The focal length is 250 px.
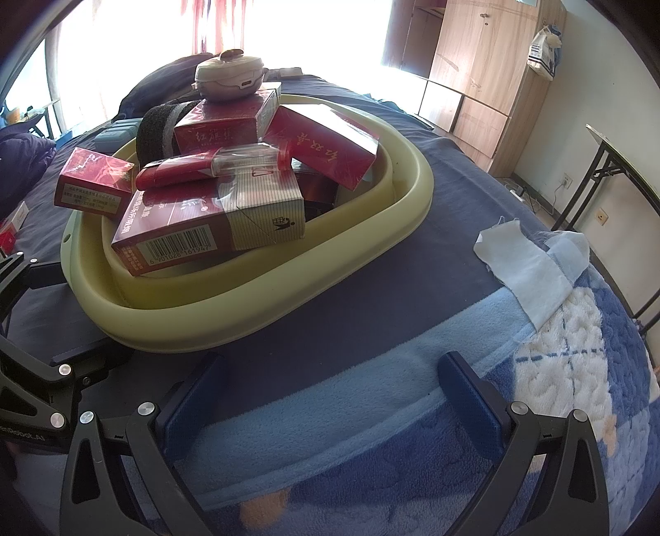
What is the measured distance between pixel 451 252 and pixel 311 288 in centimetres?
15.4

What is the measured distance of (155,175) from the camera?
0.099 m

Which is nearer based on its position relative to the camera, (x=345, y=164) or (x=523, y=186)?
(x=345, y=164)

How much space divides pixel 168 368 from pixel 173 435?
0.070 meters

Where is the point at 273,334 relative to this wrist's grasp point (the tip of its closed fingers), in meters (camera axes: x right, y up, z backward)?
(-0.036, 0.005, -0.013)

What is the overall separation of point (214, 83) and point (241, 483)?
0.230 metres

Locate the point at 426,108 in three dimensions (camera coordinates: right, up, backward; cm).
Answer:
(70.0, 131.3, -149.2)

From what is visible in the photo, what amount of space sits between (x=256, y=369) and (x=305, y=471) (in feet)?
0.200

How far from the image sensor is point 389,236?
0.127m

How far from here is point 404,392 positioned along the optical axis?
0.420 feet

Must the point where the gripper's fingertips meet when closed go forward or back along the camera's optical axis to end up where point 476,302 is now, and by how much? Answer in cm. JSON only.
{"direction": "forward", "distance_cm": 4.5}

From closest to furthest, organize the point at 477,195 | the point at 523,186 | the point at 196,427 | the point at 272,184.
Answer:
the point at 196,427, the point at 272,184, the point at 477,195, the point at 523,186

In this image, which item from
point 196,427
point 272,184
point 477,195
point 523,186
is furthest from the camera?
point 523,186

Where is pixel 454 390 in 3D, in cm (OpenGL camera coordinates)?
(5.9, -5.4, -10.6)

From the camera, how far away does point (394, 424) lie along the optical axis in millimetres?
116

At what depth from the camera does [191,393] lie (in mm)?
82

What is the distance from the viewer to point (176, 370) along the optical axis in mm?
119

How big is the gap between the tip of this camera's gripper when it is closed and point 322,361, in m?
0.013

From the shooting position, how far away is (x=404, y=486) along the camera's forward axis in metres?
0.093

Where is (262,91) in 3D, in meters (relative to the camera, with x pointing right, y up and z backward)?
(-0.051, 0.137, -0.139)

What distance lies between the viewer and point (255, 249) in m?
0.116

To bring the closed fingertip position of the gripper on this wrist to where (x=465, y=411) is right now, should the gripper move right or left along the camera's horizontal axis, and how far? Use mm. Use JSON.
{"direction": "right", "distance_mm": 57}

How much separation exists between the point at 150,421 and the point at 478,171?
418mm

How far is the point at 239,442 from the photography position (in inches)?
4.00

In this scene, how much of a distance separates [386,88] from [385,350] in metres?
2.294

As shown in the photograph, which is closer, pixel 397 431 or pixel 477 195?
pixel 397 431
